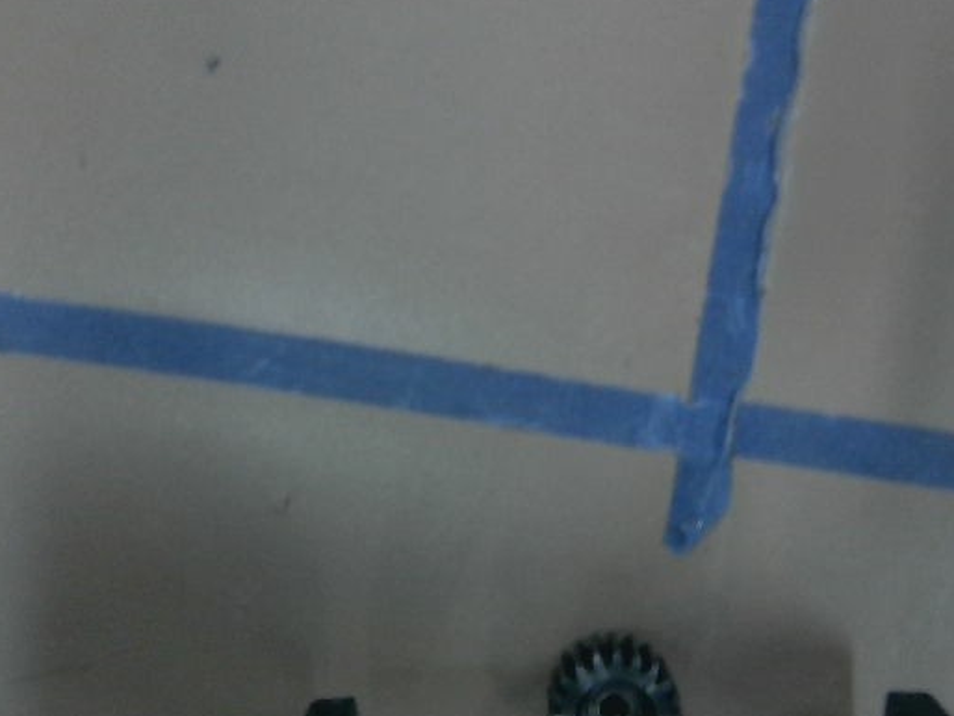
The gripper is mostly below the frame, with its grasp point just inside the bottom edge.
**Question:** Estimate the distance between the fingertips and the bearing gear at (611,694).
**Answer:** 14 millimeters

